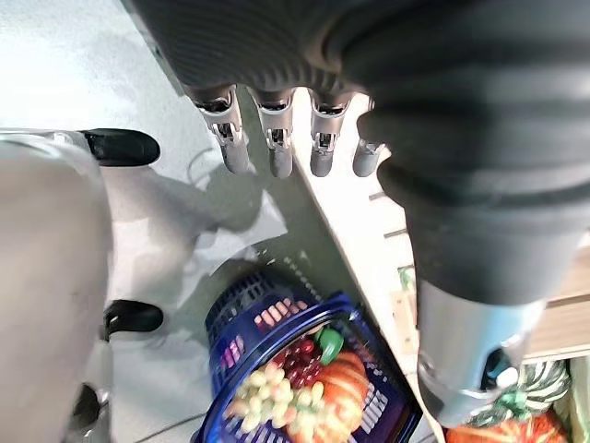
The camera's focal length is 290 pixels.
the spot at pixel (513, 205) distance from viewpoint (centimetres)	5.3
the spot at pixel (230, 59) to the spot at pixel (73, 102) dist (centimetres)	62.5
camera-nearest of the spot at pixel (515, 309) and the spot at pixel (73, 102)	spot at pixel (515, 309)
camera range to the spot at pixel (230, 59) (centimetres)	7.4
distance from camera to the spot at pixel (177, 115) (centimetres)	58.8
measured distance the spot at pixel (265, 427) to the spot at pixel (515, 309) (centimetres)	59.2
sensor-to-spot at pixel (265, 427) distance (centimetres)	54.0
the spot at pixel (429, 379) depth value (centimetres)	9.0
